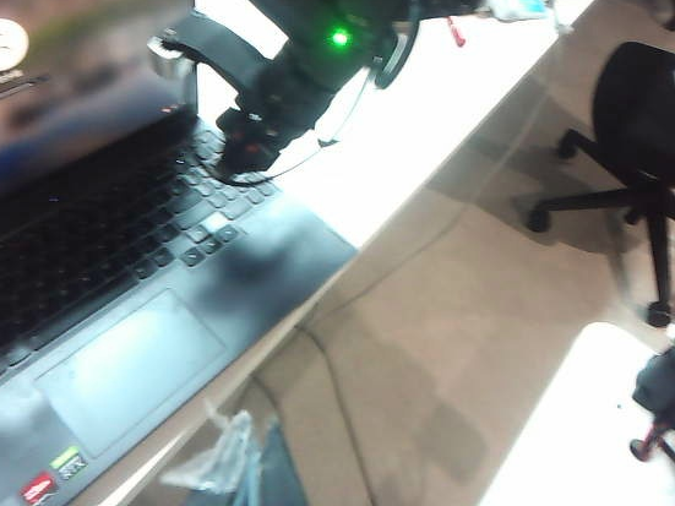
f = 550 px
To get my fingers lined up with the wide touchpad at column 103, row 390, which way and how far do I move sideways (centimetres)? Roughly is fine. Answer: 15 centimeters left
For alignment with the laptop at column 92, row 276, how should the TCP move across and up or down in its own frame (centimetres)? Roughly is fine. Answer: 18 centimeters left; 19 centimeters down
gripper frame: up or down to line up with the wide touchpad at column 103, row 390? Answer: down
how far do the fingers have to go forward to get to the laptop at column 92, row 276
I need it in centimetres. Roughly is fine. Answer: 32 centimeters
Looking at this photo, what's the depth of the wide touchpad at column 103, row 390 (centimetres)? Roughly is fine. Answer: 41 centimeters
